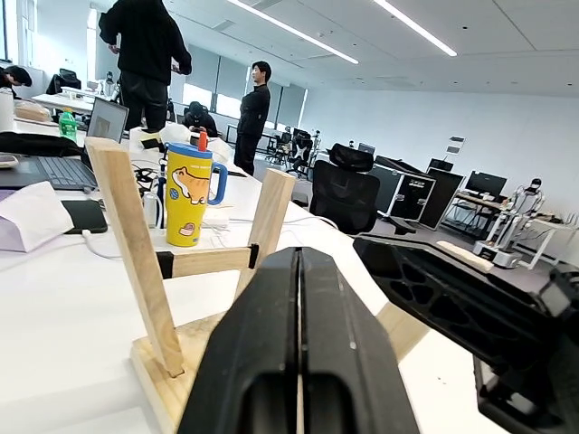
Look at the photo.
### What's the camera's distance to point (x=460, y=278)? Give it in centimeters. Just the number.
11.2

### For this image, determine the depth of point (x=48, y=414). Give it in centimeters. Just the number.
24.5

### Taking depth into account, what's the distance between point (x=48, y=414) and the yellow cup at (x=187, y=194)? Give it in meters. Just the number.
0.398

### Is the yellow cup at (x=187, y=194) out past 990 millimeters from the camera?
no

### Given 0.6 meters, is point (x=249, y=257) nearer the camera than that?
yes

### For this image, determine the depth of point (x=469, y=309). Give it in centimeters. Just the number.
10.6

